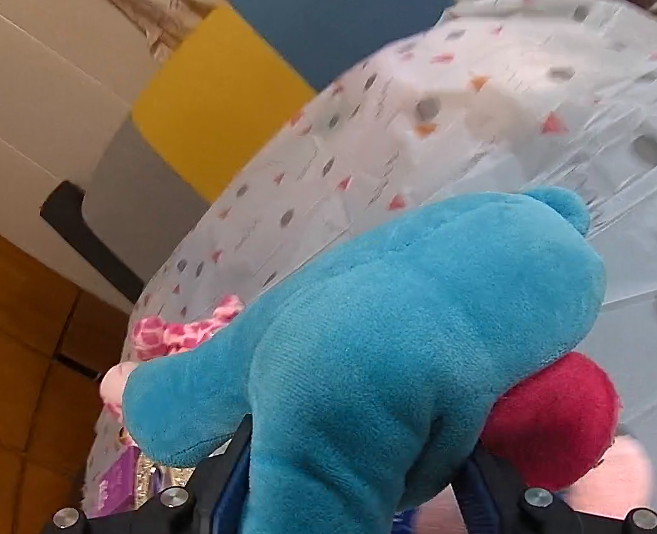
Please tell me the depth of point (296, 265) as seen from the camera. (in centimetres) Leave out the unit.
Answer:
50.0
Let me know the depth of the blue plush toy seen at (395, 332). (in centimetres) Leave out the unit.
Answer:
8.4
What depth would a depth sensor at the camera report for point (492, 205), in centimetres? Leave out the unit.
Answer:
11.1
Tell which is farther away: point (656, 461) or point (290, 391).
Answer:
point (656, 461)
